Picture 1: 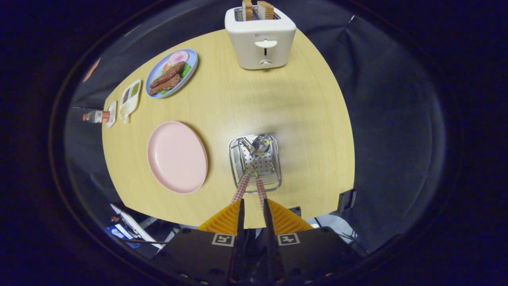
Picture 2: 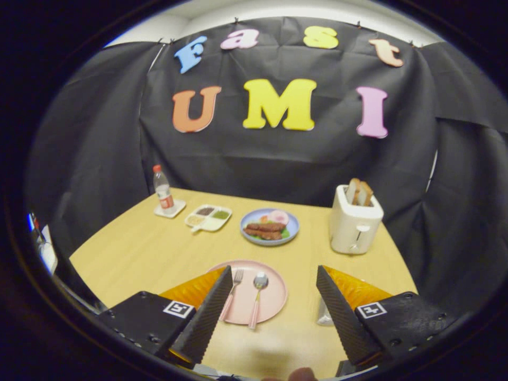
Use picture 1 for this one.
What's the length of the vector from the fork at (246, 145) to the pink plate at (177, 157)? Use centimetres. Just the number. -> 19
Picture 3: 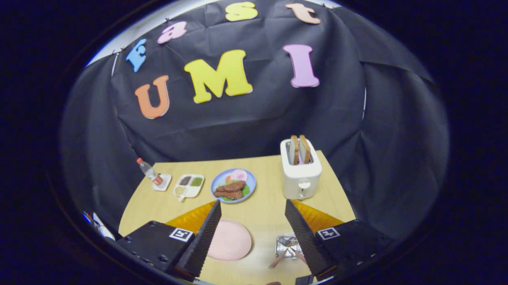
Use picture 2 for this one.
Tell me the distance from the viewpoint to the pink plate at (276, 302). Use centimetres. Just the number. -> 29
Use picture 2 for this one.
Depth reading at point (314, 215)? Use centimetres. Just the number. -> 67
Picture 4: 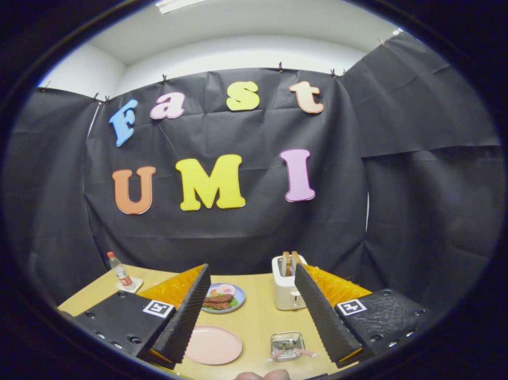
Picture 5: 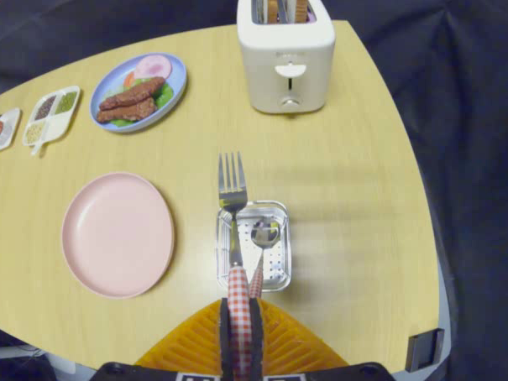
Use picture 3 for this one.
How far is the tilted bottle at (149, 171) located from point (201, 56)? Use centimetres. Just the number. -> 76
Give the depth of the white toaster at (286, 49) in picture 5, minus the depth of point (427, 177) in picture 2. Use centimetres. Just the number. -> -28
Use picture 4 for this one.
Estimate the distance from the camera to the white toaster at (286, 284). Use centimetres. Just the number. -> 43
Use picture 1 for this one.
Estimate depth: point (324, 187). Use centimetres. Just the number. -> 29
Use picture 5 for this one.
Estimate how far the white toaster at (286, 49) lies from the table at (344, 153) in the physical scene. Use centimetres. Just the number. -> 20
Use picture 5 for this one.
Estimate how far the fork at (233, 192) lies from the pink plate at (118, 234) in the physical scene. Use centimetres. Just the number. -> 27
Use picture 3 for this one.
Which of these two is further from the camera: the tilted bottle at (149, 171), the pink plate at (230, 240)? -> tilted bottle
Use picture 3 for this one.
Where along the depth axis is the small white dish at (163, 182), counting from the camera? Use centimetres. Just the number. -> 56
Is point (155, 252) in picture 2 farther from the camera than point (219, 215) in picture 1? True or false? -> True
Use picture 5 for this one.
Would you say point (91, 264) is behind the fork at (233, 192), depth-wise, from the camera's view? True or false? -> True
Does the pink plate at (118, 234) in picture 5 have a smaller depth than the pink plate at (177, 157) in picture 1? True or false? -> False
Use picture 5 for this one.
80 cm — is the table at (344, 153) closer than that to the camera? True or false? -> True
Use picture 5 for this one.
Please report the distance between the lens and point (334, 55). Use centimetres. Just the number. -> 48
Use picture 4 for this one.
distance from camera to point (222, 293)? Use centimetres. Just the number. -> 56
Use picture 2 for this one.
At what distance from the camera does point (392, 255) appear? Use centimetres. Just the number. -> 38
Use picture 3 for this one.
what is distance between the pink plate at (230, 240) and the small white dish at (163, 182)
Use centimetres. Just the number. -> 50
